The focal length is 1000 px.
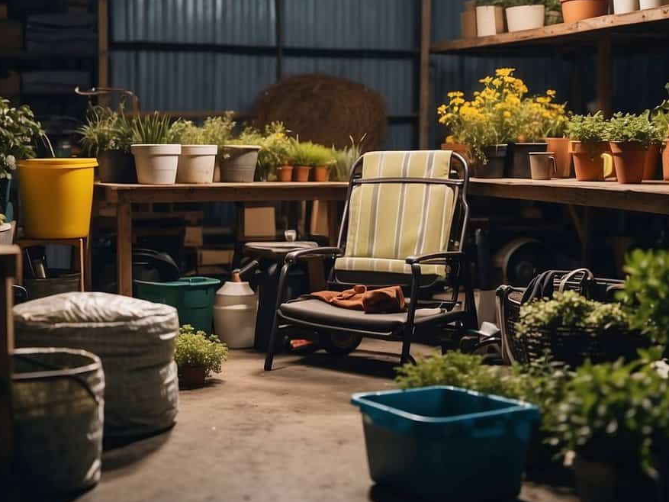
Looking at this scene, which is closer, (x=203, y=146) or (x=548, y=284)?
(x=548, y=284)

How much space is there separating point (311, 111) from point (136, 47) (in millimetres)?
1647

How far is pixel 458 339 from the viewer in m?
5.18

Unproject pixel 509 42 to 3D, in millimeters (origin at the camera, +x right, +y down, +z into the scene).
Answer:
(1345, -1601, 7748)

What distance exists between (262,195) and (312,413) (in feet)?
7.14

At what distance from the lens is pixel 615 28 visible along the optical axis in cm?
667

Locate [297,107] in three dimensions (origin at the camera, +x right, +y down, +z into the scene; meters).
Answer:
(-0.34, -1.29, 9.03)

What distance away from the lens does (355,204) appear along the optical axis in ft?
18.7

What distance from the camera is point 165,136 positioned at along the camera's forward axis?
19.8 feet

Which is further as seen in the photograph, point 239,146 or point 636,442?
point 239,146

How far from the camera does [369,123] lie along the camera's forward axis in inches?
364

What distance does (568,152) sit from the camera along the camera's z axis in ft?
20.1

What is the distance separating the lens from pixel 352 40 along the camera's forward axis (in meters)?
9.51

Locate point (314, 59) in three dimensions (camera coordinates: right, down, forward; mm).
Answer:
(-186, -1785, 9382)

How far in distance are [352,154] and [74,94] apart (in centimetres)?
296

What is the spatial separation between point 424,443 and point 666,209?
6.88ft

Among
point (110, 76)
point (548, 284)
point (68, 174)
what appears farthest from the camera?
point (110, 76)

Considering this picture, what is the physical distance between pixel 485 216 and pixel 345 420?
4.04m

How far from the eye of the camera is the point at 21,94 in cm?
831

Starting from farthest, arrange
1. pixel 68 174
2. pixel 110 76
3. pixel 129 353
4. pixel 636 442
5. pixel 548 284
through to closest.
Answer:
pixel 110 76, pixel 68 174, pixel 548 284, pixel 129 353, pixel 636 442

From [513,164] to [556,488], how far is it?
3233 millimetres

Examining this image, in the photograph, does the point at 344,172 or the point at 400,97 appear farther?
the point at 400,97

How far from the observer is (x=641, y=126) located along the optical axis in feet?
17.0
